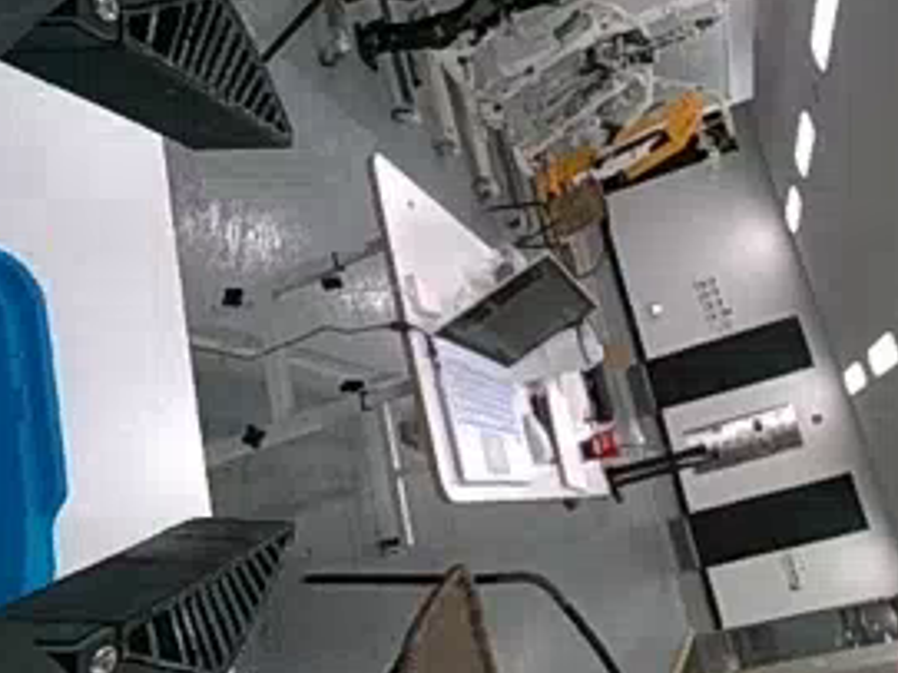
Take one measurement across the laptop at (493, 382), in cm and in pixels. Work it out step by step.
True size ≈ 36.1 cm
Edges: (461, 478), (534, 262)
Apparent size = √((534 − 461)² + (478 − 262)²) = 228 px
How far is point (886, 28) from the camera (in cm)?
453.1
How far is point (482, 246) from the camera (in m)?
1.672
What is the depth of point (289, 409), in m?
1.291
